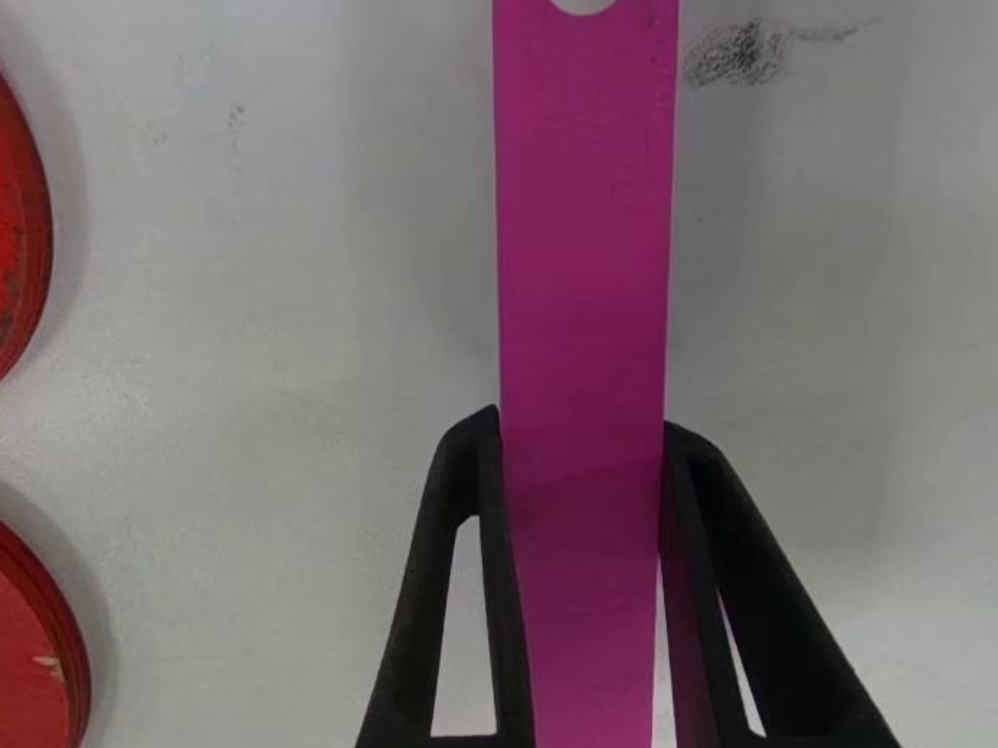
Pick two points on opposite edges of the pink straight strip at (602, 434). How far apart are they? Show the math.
Actual size ≈ 1.9 cm
Edges: (503, 434), (663, 434)
Apparent size = 663 - 503 = 160 px
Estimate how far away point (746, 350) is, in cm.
13.1
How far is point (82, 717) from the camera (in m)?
0.152
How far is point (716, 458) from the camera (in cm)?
11.1
